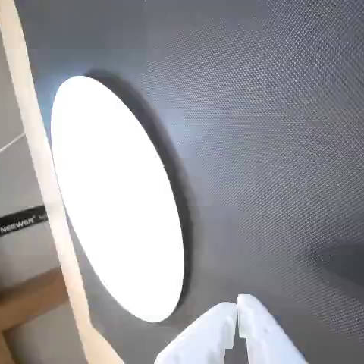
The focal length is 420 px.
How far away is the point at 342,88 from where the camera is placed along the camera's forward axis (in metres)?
0.111

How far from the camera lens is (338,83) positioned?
11.2cm

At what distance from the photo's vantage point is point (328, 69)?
11.2cm

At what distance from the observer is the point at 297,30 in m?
0.115

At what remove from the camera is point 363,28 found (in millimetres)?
100

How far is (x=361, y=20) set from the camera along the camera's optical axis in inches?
3.89

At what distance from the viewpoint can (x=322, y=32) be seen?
109 mm

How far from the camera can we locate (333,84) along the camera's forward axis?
0.113m

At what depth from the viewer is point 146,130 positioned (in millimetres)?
187

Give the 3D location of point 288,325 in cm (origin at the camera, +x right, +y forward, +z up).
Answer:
(4.3, 16.0, -6.0)
